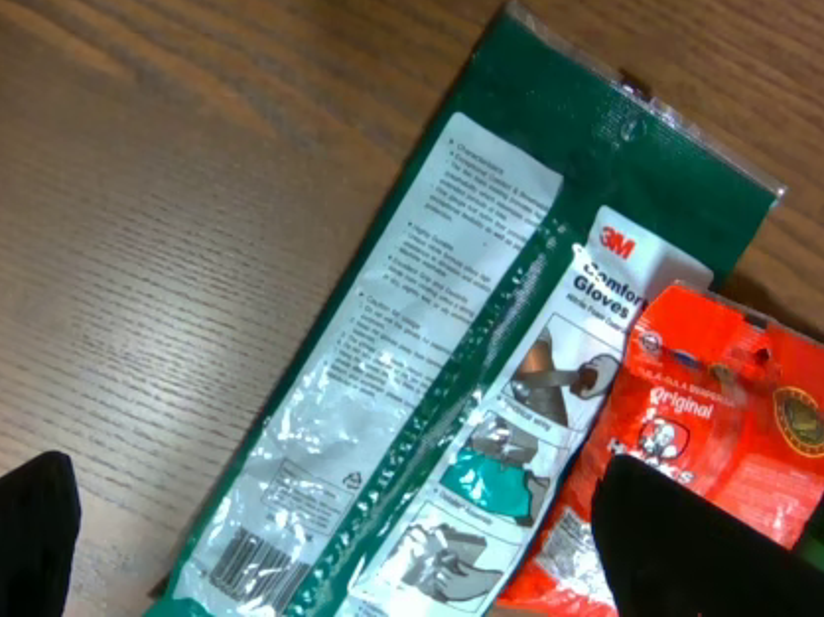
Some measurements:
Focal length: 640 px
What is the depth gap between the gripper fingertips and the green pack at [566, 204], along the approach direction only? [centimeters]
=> 16.8
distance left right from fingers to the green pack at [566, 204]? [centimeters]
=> right: 9.6
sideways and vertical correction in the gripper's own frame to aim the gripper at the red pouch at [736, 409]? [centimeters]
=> right: 16.2, down: 9.0
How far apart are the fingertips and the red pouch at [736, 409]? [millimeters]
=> 225
